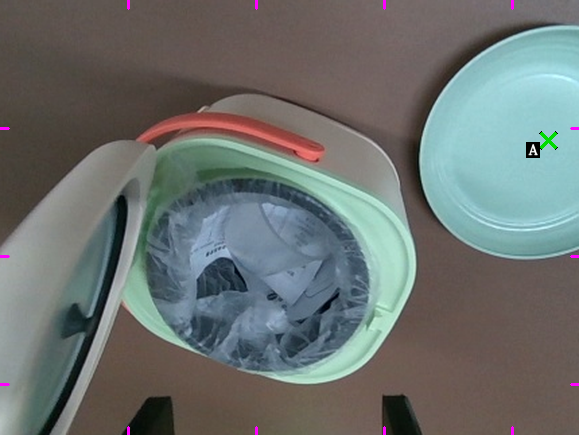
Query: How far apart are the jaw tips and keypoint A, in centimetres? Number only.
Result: 37.1
